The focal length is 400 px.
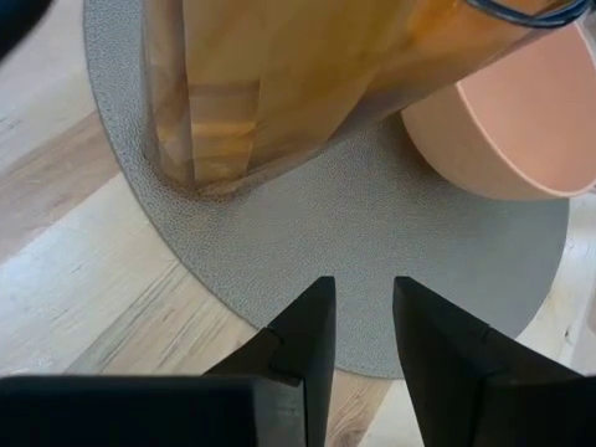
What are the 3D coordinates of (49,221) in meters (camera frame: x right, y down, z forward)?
(-0.097, -0.001, 0.165)

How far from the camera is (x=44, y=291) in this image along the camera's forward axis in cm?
15.9

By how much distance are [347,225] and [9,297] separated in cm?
15.3

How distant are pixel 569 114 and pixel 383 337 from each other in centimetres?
19.3

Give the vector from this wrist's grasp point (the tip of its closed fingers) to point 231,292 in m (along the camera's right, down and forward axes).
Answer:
(-0.049, 0.012, 0.081)

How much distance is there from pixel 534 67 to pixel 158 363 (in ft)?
0.962

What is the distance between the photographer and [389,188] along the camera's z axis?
9.62 inches

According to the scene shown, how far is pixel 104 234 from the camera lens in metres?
0.173

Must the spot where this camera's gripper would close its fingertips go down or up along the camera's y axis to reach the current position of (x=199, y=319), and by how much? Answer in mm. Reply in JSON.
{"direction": "down", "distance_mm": 22}

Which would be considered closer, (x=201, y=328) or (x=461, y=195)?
(x=201, y=328)

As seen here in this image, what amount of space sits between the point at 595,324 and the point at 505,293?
0.376 feet

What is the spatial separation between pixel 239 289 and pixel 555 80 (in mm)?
250

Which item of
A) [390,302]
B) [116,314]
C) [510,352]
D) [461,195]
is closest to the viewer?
[510,352]

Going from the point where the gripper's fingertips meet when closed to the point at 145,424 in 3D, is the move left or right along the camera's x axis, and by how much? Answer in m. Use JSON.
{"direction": "left", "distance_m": 0.033}

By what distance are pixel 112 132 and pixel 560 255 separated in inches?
12.89

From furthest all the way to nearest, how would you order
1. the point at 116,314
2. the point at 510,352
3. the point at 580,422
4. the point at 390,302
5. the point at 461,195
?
the point at 461,195 → the point at 390,302 → the point at 116,314 → the point at 510,352 → the point at 580,422

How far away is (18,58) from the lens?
0.173 meters

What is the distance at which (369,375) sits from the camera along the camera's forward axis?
210 mm

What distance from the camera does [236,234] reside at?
19.7 cm

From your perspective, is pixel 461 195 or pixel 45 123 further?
pixel 461 195

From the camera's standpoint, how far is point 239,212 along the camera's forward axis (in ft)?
0.654

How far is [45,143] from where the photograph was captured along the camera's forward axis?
6.72 inches

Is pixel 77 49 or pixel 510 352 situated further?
pixel 77 49

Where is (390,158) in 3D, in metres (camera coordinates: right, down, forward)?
(0.058, -0.041, 0.250)

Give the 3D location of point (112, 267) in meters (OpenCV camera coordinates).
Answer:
(-0.076, 0.018, 0.171)

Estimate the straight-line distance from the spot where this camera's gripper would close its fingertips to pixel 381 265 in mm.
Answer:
125

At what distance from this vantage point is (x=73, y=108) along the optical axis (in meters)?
0.178
